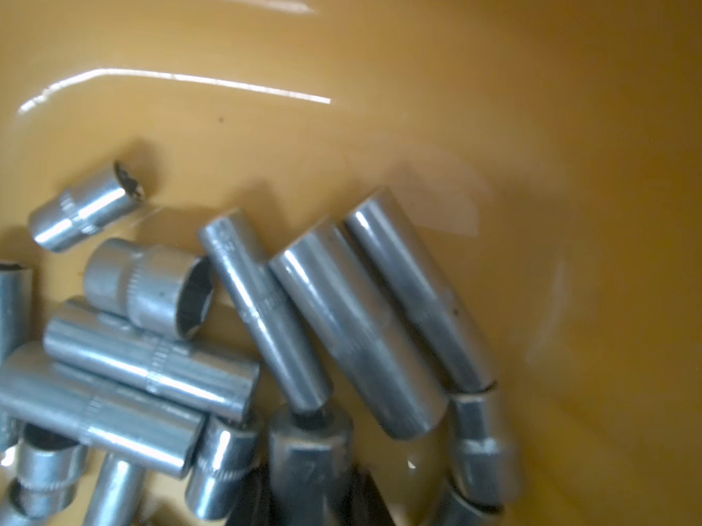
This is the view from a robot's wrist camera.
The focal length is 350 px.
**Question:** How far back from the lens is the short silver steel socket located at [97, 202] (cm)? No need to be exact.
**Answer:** Roughly 8 cm.

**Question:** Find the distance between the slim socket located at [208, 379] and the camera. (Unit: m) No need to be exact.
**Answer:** The camera is 0.08 m from the slim socket located at [208, 379].

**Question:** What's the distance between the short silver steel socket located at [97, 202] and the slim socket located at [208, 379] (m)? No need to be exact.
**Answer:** I get 0.04 m.

